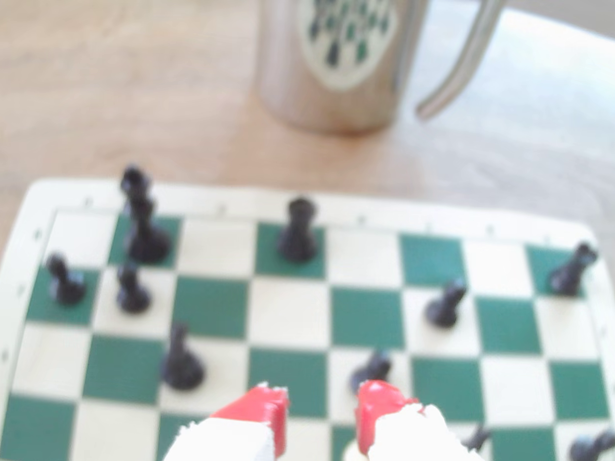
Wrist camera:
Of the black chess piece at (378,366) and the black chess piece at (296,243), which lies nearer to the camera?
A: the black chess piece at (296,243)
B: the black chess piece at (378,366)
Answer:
B
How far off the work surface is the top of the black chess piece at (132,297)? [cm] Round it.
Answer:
3 centimetres
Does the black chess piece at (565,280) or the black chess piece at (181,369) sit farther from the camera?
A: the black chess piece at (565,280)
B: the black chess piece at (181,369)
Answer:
A
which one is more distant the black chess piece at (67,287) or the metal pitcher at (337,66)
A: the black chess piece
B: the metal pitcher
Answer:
B
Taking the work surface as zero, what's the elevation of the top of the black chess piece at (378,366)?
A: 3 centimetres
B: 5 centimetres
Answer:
A
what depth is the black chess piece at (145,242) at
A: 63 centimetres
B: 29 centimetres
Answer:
B
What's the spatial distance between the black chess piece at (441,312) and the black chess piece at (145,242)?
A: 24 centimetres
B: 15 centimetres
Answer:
B
